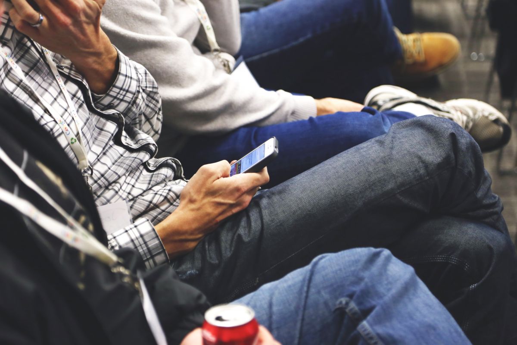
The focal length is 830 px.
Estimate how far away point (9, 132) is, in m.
0.93
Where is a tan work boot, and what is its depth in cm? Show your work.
Position in the image: (425, 54)
Endpoints: (394, 66), (459, 44)
Size in pixels = √((459 − 394)² + (66 − 44)²) = 69 px
Real size ≈ 18.6 cm
Distance = focal length × real size / size in pixels = 830 × 18.6 / 69 = 223.7 cm
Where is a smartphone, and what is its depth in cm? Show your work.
Position in the image: (256, 158)
Endpoints: (229, 174), (277, 145)
Size in pixels = √((277 − 229)² + (174 − 145)²) = 56 px
Real size ≈ 8.8 cm
Distance = focal length × real size / size in pixels = 830 × 8.8 / 56 = 130.4 cm
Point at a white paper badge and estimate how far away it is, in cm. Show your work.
Position in the image: (114, 216)
Endpoints: (102, 223), (129, 208)
Size in pixels = √((129 − 102)² + (223 − 208)²) = 31 px
Real size ≈ 4.6 cm
Distance = focal length × real size / size in pixels = 830 × 4.6 / 31 = 123.2 cm
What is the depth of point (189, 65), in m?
1.41
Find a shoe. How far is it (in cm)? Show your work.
Position in the image: (450, 109)
Endpoints: (370, 91), (510, 131)
Size in pixels = √((510 − 370)² + (131 − 91)²) = 146 px
Real size ≈ 29.2 cm
Distance = focal length × real size / size in pixels = 830 × 29.2 / 146 = 166.0 cm
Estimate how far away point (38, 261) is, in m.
0.90
